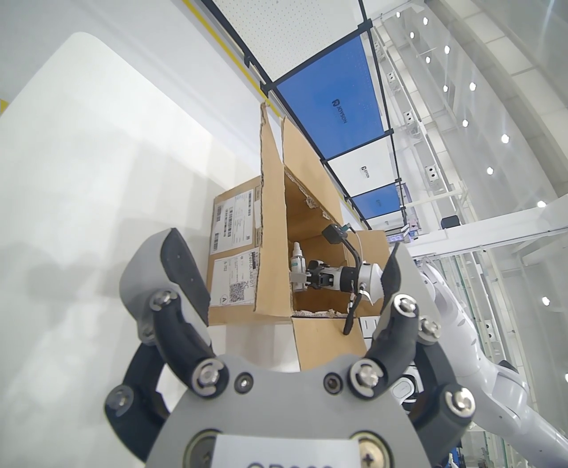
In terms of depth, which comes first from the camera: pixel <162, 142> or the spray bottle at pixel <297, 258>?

pixel <162, 142>

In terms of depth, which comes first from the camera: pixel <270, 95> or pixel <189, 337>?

pixel <189, 337>

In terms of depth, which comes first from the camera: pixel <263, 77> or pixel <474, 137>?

pixel <263, 77>

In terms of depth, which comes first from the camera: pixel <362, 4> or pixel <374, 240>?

pixel <374, 240>

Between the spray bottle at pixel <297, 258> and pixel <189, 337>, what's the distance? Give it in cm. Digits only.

41

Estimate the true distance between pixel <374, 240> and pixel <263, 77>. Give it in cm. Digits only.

231

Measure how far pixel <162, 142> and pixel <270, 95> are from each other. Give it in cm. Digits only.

240

